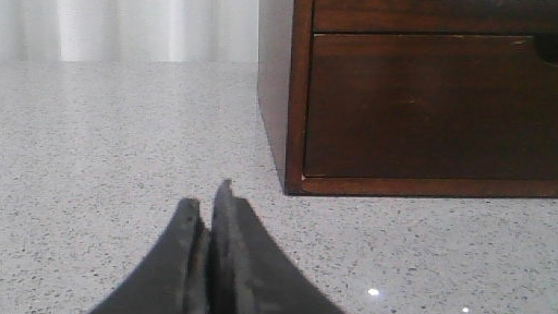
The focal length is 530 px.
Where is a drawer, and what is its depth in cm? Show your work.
Location: (407, 106)
Endpoints: (433, 178), (435, 35)
Span in pixels = √((435 − 433)² + (178 − 35)²) = 143 px
Actual span ≈ 10.0 cm
Depth = focal length × actual span / span in pixels = 530 × 10.0 / 143 = 37.1 cm
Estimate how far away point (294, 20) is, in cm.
34.4
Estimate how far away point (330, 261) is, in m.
0.303
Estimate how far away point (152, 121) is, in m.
0.544
